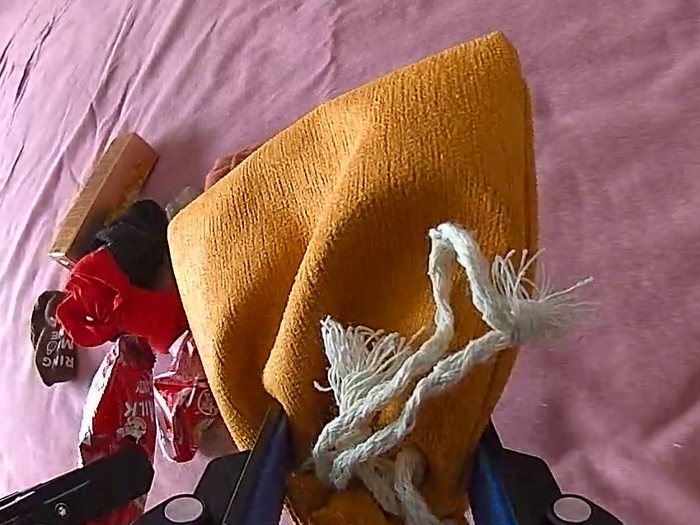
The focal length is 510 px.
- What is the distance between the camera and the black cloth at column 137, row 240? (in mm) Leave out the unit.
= 345
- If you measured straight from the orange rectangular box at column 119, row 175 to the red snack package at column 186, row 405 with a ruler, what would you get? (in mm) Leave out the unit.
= 209
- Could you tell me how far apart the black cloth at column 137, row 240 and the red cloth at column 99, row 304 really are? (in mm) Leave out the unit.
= 58
